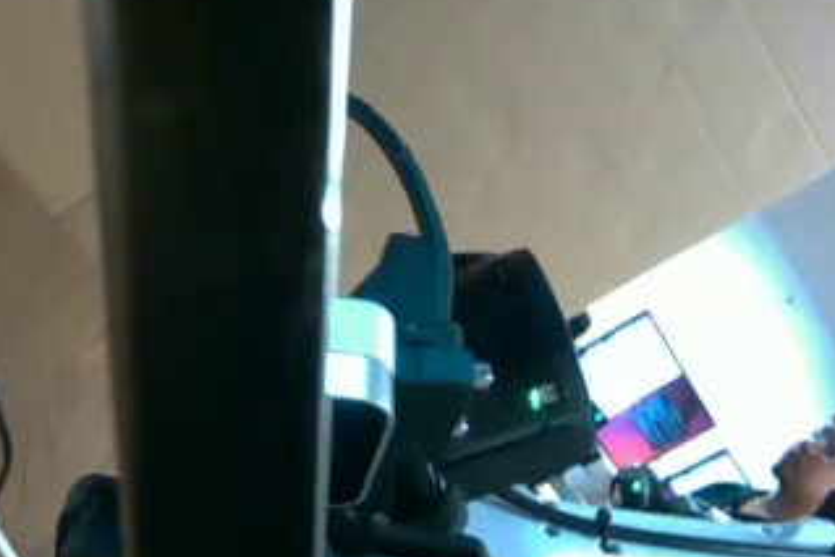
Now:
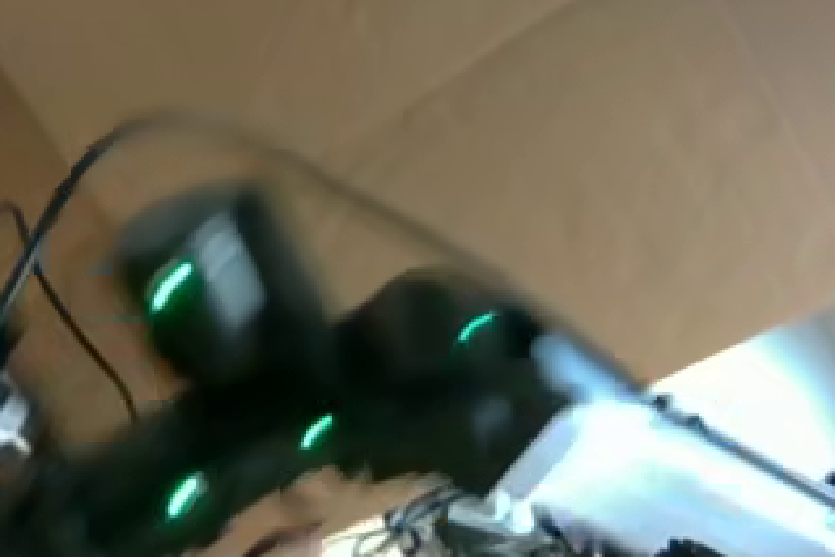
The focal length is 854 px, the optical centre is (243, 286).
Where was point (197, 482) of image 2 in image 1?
moved
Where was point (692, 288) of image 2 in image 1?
[642, 190]
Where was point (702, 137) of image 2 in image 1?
[647, 22]
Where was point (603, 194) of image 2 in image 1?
[543, 94]
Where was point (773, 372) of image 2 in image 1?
[719, 260]
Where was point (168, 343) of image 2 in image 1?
moved
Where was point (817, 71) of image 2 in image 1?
out of view
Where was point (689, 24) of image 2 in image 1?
out of view
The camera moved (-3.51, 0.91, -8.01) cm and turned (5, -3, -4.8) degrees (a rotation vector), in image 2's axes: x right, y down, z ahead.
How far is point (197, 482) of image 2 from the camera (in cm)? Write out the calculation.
In image 1: it moved, so can't triangulate
Depth ~ 33.0 cm
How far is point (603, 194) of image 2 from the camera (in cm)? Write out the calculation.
In image 1: (543, 94)
Lens distortion: small
Without the rotation = (543, 94) rotated by (-5, 3, 4.8) degrees = (602, 195)
Disparity in x = 602 - 603 = -1 px, too small to triangulate
Depth ~ 87.4 cm
